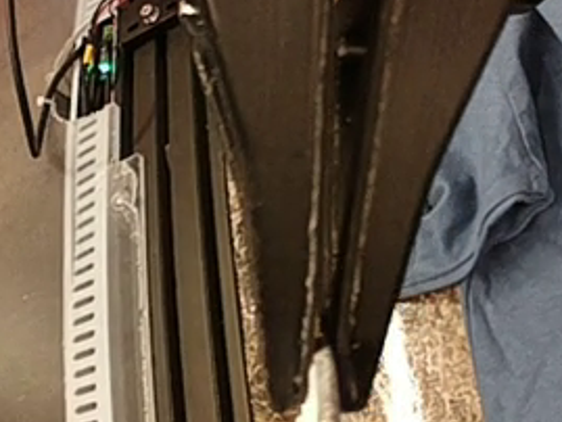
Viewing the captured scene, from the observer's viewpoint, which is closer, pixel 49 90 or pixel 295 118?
pixel 295 118

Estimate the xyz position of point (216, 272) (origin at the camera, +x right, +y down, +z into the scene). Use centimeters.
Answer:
(-3.5, 3.3, 38.3)

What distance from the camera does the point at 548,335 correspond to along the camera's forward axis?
0.892 ft

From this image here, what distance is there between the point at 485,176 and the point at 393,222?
8.24 inches

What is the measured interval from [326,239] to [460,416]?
0.224 meters

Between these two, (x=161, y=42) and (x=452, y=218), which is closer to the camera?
(x=452, y=218)

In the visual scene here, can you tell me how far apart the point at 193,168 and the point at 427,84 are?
13.42 inches

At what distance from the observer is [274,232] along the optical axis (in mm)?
83

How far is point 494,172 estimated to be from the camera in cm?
27.6

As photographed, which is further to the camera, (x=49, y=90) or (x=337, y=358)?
(x=49, y=90)

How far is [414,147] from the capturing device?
81mm

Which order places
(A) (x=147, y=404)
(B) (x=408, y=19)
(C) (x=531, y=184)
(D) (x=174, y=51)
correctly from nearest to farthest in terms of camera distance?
(B) (x=408, y=19)
(C) (x=531, y=184)
(A) (x=147, y=404)
(D) (x=174, y=51)

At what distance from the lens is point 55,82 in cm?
52.2

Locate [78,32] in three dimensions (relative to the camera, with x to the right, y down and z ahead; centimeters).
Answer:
(-16.1, -13.9, 53.8)

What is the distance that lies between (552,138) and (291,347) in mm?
248

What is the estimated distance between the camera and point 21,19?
0.604m

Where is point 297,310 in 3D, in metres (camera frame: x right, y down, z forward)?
(0.002, 0.012, 0.085)

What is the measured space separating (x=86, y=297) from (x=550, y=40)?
29.7 cm

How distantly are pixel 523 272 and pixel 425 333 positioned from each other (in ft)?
0.164

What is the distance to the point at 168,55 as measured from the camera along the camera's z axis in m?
0.474

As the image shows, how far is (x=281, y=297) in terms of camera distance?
85 millimetres

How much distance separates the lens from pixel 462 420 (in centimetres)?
28.0

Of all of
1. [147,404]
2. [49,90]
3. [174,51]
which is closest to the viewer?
[147,404]
